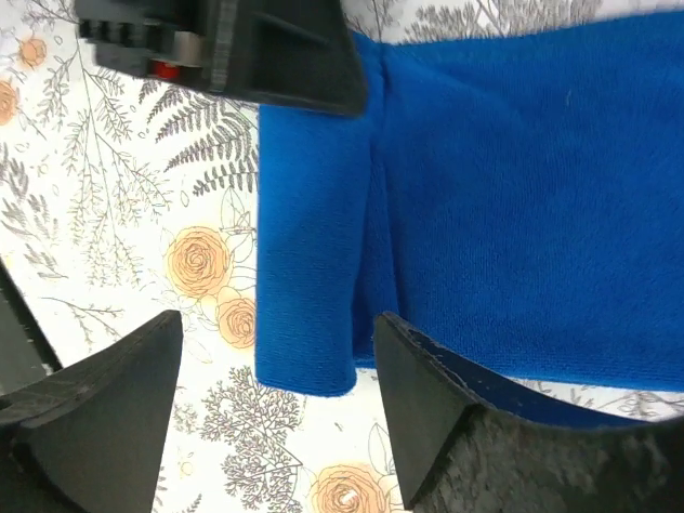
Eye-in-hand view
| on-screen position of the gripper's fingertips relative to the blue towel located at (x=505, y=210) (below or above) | below |
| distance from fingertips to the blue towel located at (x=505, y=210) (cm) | 12 |
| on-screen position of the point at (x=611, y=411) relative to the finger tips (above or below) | below |
